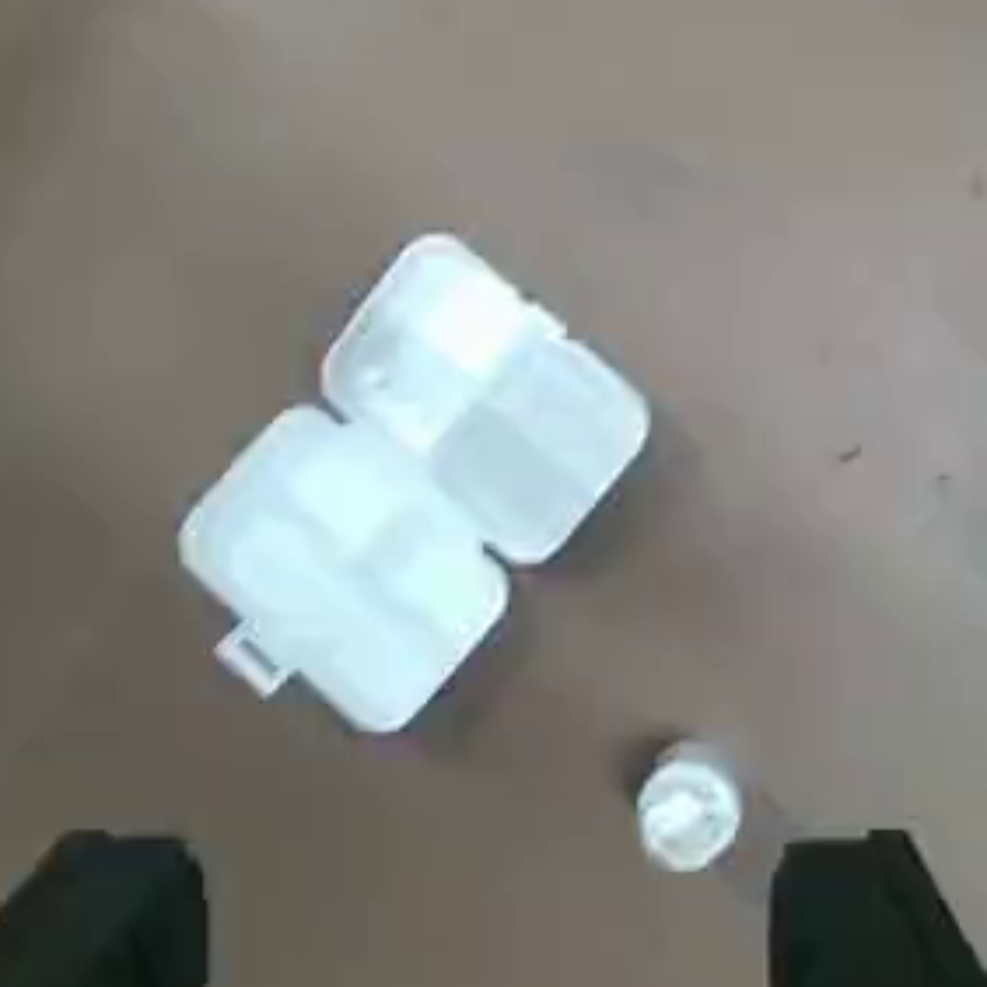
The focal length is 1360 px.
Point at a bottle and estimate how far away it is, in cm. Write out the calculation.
Position in the image: (687, 806)
Opposite edges: (635, 806), (747, 806)
Size in the image = 747 - 635 = 112 px
Physical size ≈ 3.7 cm
Depth = focal length × physical size / size in the image = 1360 × 3.7 / 112 = 44.9 cm
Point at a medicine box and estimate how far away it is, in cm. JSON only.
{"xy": [411, 533], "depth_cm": 48.7}
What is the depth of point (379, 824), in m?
0.51
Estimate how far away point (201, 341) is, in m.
0.51
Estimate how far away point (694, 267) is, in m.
0.48
